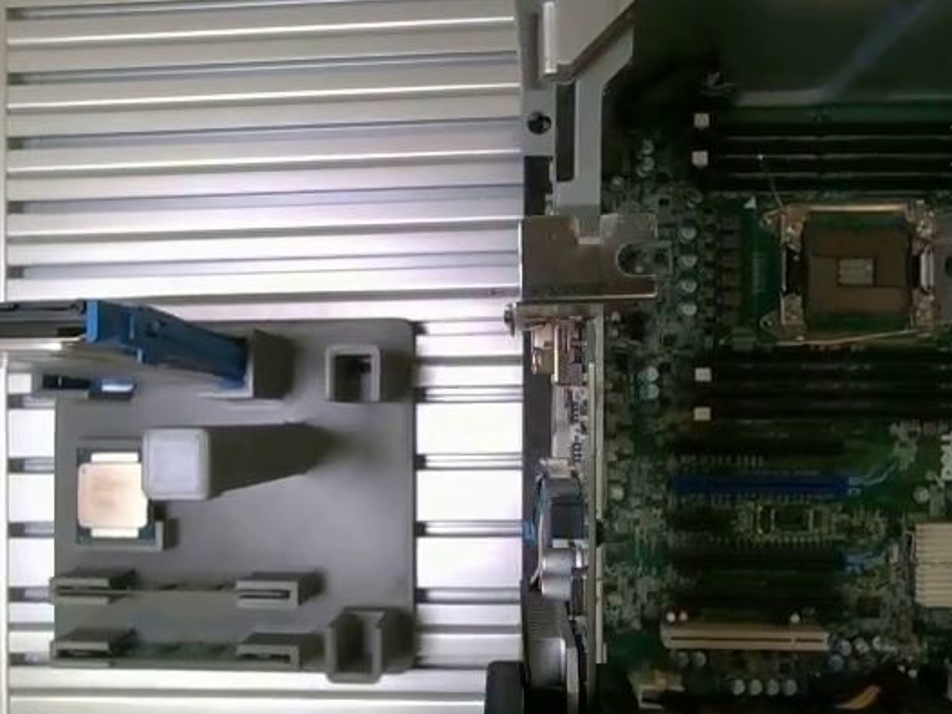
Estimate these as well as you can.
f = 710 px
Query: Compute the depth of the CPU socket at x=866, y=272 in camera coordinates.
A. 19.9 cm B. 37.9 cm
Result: B.
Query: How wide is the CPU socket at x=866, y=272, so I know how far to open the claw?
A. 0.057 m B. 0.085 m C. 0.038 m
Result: B.
